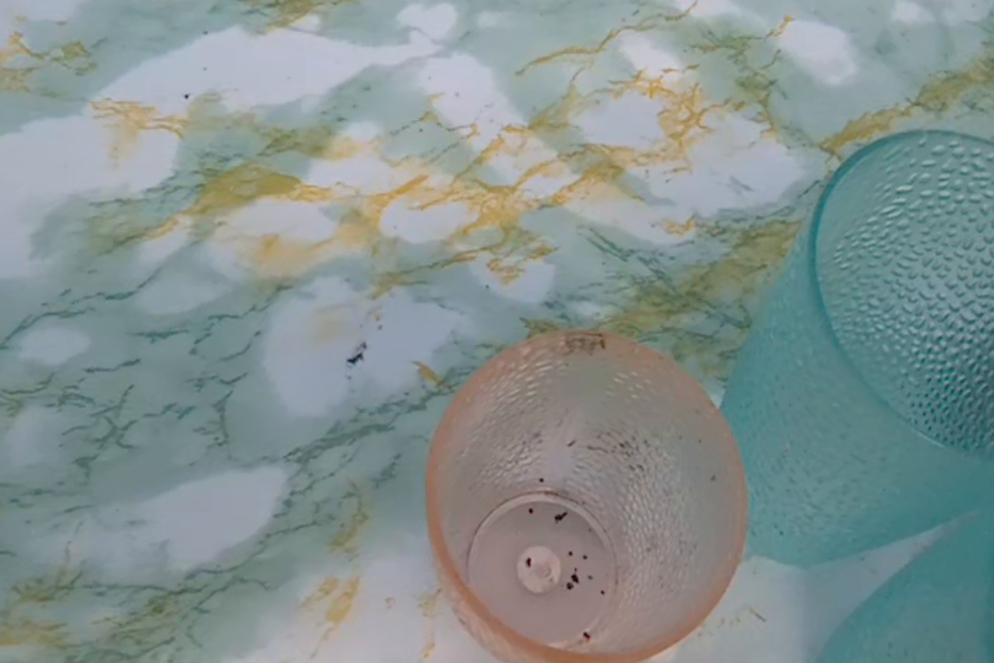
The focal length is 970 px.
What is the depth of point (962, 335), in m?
0.21
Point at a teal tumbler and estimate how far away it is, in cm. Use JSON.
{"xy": [938, 359], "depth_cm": 20.8}
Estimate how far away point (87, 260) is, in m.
0.29
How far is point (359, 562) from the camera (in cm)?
28.2
